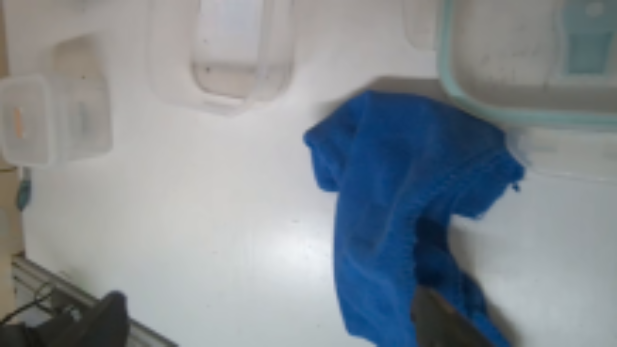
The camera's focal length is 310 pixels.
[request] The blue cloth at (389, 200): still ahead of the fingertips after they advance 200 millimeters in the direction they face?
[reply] no
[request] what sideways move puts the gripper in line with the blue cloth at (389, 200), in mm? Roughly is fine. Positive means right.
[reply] 78
